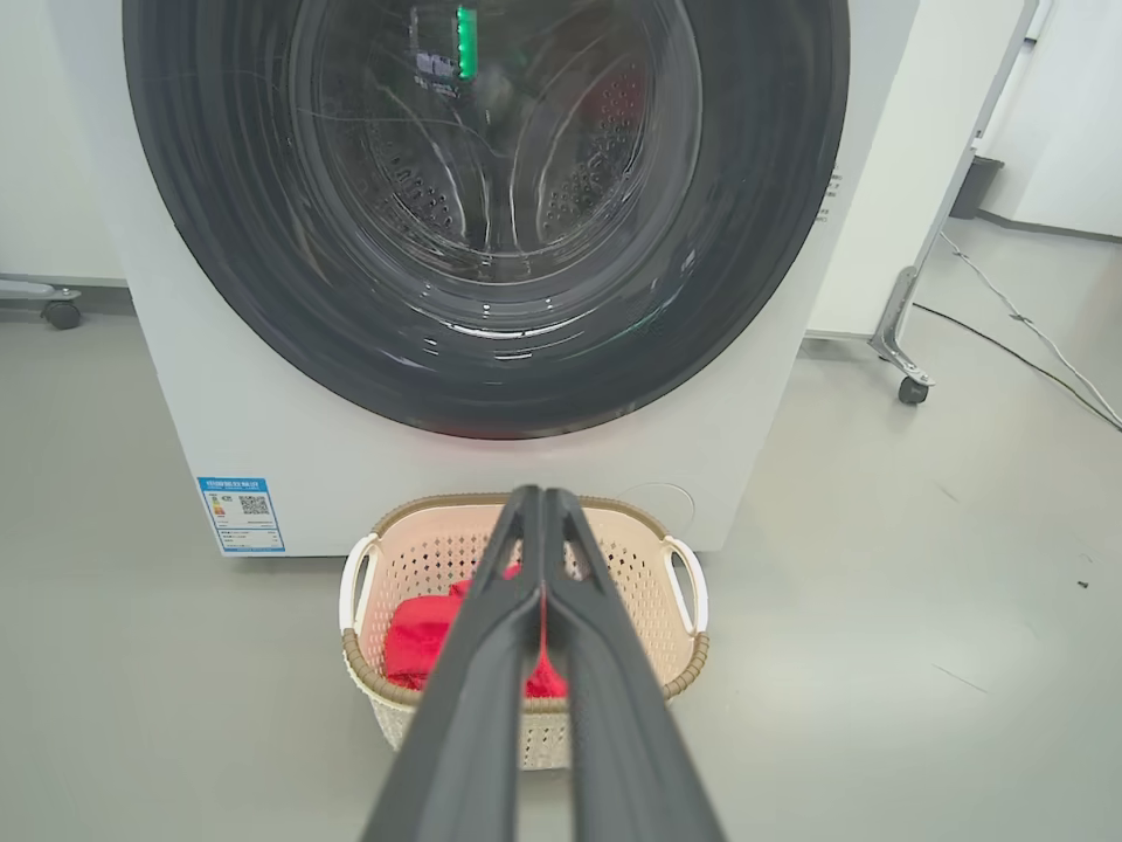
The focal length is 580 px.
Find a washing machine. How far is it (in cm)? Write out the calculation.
Position in the image: (476, 208)
Opposite edges: (127, 277), (822, 277)
Apparent size = 822 - 127 = 695 px
Physical size ≈ 56.3 cm
Depth = focal length * physical size / apparent size = 580 * 56.3 / 695 = 47.0 cm
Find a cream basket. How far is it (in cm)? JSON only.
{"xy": [418, 551], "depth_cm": 55.7}
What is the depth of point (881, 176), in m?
1.024
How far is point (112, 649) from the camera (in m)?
0.535
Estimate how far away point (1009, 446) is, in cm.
103.1
